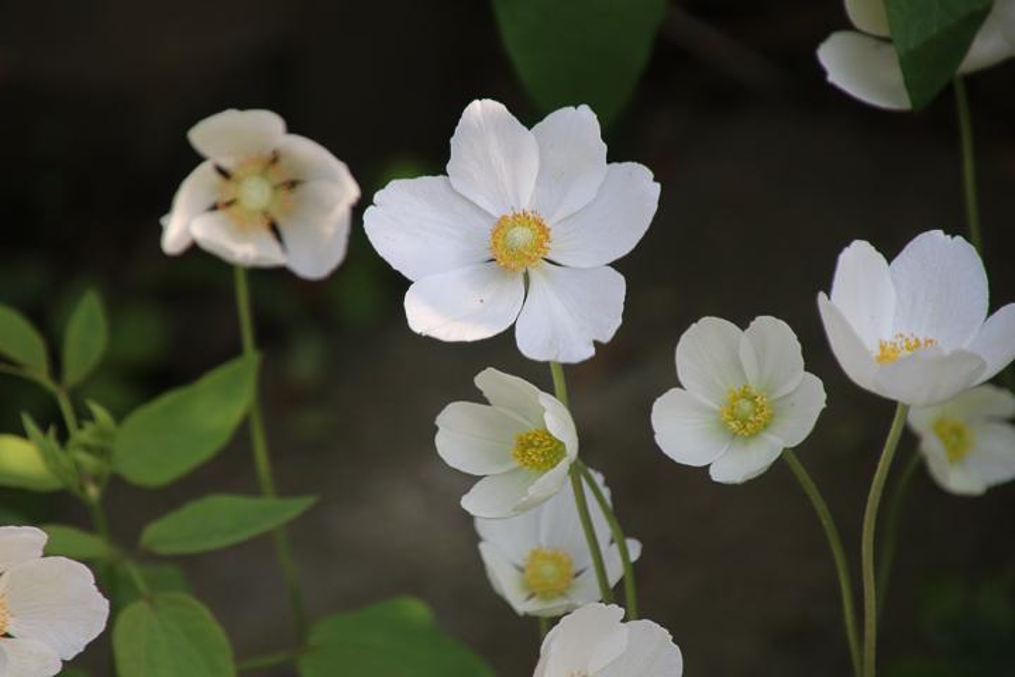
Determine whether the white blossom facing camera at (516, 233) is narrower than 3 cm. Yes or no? No
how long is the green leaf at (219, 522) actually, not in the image ~4.0 cm
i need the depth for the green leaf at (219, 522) ~44.5 cm
